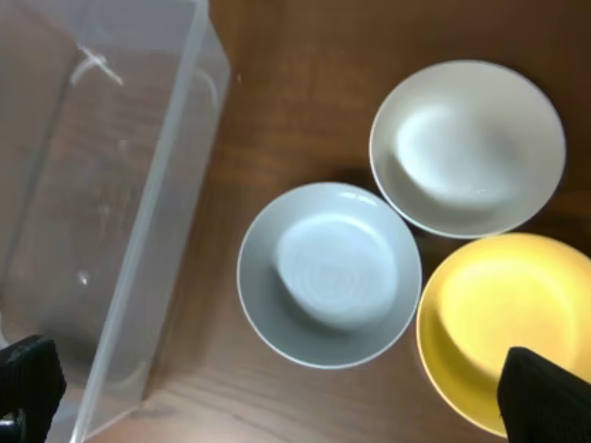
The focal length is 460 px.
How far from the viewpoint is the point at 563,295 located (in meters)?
0.32

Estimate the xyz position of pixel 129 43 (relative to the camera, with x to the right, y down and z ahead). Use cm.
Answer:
(-14.2, -15.3, 38.2)

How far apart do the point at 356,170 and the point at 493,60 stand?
0.13 metres

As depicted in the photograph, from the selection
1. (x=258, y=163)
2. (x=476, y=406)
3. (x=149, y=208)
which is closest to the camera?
(x=149, y=208)

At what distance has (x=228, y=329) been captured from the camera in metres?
0.35

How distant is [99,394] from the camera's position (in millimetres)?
256

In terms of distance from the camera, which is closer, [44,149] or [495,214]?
[495,214]

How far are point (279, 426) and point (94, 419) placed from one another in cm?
13.0

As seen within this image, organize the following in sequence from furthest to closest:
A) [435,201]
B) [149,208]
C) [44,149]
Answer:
[44,149]
[435,201]
[149,208]

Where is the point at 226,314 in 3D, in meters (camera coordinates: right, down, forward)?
(-0.054, 0.072, 0.353)

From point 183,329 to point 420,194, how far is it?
20.7 cm

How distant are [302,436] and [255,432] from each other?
34mm

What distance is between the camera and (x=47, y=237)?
15.27 inches

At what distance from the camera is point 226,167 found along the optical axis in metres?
0.37

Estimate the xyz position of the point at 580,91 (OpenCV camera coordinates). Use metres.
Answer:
(0.205, -0.094, 0.338)

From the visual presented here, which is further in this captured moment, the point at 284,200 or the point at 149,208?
the point at 284,200

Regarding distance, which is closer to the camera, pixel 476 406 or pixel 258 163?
pixel 476 406

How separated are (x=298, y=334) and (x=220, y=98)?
199 mm

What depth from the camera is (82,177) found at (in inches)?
15.42

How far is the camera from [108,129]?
395 mm

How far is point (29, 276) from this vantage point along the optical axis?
385mm

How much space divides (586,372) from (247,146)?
28.2cm

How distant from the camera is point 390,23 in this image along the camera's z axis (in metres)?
0.37
